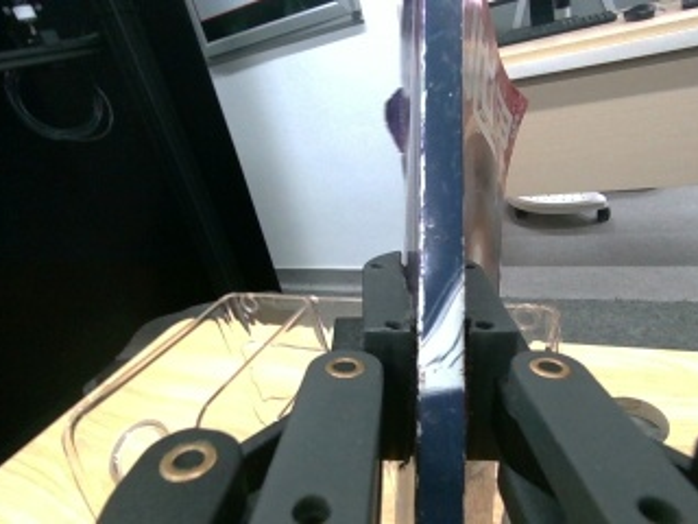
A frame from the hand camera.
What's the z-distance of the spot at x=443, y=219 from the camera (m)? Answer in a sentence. That's 0.07 metres.
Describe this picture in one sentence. A black robotic gripper grasps a thin dark blue item upright above a light wooden surface with a clear plastic container on it, with a desk and keyboard in the background.
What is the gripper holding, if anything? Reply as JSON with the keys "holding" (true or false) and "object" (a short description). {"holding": true, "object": "a thin, flat item seen edge-on, with a dark blue edge"}
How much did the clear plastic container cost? Can't tell from the photo.
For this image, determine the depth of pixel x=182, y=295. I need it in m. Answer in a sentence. It's 1.73 metres away.
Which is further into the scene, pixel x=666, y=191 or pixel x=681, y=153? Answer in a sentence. Pixel x=666, y=191 is the farther one.
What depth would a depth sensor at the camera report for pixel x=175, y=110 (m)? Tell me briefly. Maybe 1.53 metres.
